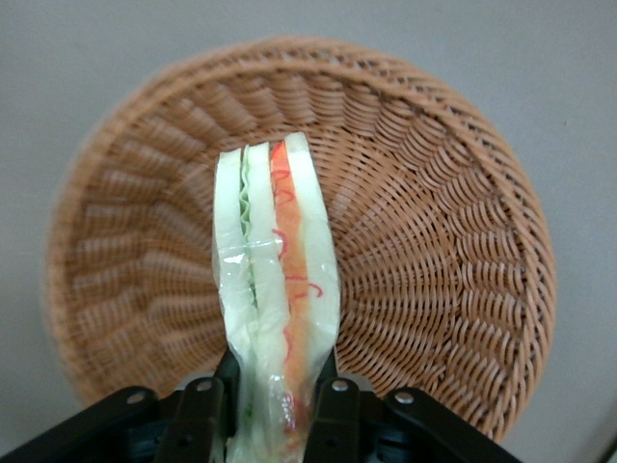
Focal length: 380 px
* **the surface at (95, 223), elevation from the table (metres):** 0.044
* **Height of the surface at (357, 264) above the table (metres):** 0.016
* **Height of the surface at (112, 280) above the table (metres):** 0.031
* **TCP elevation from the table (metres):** 0.107
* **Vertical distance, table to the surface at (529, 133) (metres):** 0.000
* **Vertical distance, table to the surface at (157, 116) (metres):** 0.049
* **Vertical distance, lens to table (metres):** 0.258
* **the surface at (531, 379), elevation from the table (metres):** 0.060
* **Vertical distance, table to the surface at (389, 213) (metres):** 0.017
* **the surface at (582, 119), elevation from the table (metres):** 0.000
